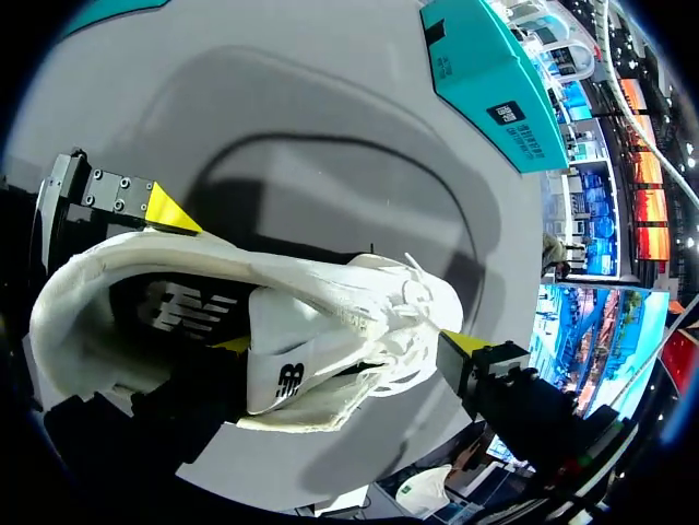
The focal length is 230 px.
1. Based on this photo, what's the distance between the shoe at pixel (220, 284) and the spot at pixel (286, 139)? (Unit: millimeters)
~124 mm
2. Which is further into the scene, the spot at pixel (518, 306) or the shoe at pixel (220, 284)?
That's the spot at pixel (518, 306).
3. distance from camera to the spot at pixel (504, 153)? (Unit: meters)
Maybe 0.388 m.
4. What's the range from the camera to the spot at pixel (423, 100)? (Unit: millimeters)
Depth: 253 mm.
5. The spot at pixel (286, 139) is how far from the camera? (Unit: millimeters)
The depth is 167 mm.
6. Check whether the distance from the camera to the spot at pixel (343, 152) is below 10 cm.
No
